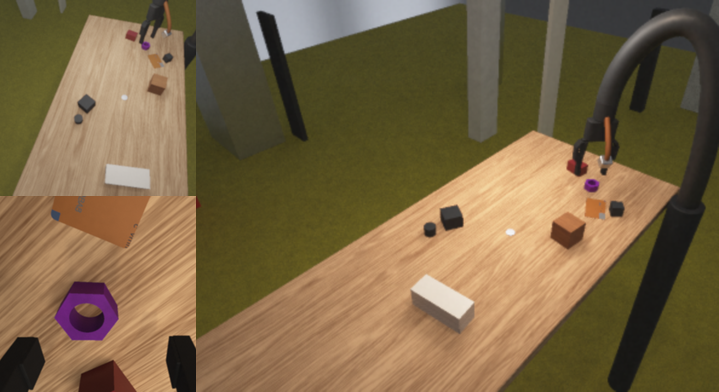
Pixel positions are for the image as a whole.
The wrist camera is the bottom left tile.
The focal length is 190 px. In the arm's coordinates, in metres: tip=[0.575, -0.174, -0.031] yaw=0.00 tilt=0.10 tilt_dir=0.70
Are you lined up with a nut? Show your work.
Nut: pixel (83, 323)
Spot straight below the gripper: (105, 316)
Error right in the picture ≈ -0.018 m
Error up in the picture ≈ -0.013 m
Picture right, in the arm's axes = (cos(yaw), sin(yaw)) = (cos(0.00), sin(0.00)) = (1.000, 0.000)
Picture up, in the arm's axes = (-sin(yaw), cos(yaw)) = (0.000, 1.000)
Move = error right · picture right + error up · picture up = -0.018 · (1.000, 0.000) + (-0.013) · (0.000, 1.000) = (-0.018, -0.013) m
Goal = tip + move = (0.575, -0.174) + (-0.018, -0.013) = (0.557, -0.187) m
Distance to move = √((-0.018)² + (-0.013)²) = 0.022 m
Lined up (within 0.02 m)? 0.022 ≥ 0.02, so no
